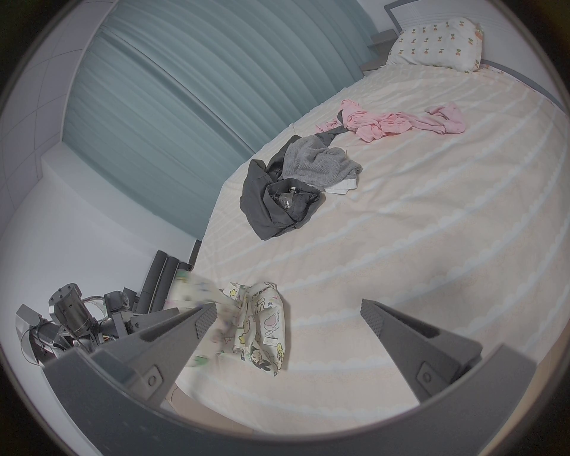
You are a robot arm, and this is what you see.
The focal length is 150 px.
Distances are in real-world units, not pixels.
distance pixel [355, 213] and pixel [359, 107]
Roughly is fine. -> 57 centimetres
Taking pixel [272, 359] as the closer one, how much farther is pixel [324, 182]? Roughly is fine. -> 13 centimetres
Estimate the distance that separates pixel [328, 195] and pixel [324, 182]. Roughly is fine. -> 4 centimetres
